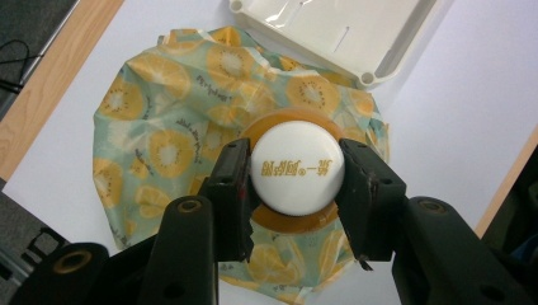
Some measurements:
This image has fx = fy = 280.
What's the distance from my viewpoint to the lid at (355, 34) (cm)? It's about 32.0 centimeters away.
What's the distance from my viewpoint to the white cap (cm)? It's about 9.5 centimeters away.
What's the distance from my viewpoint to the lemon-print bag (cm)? It's about 24.1 centimeters away.
